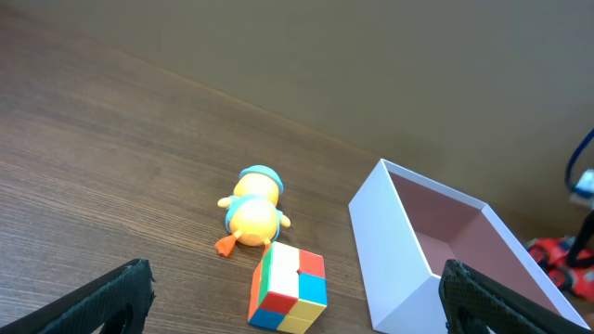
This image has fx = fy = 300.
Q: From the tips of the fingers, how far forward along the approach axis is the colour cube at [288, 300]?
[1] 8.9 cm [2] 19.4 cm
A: 1
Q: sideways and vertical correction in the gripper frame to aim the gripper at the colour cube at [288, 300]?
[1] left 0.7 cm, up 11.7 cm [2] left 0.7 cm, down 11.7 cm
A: 2
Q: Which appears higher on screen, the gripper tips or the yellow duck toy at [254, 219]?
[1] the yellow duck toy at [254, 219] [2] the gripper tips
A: 1
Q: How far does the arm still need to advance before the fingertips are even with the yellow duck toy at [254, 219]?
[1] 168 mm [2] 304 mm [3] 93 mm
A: 1
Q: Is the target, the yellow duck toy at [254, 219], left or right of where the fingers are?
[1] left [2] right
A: 1
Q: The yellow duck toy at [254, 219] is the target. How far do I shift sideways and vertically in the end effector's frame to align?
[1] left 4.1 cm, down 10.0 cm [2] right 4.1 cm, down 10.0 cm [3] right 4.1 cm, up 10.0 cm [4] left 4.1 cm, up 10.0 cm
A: 1
